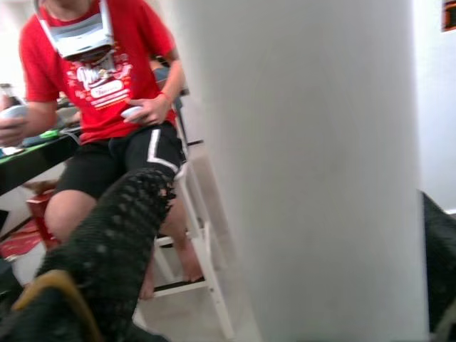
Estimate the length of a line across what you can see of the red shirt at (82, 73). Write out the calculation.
Physical size ≈ 41.7 cm
Endpoints: (25, 83), (148, 62)
Size in pixels = √((148 − 25)² + (83 − 62)²) = 125 px
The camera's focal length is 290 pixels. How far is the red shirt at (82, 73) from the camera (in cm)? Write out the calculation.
Depth = focal length × physical size ÷ size in pixels = 290 × 41.7 ÷ 125 = 96.7 cm
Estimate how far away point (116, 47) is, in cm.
94.0
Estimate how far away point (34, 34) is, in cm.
92.4
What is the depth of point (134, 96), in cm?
98.3
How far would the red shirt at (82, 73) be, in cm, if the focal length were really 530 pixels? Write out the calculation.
Depth = focal length × physical size ÷ size in pixels = 530 × 41.7 ÷ 125 = 176.8 cm
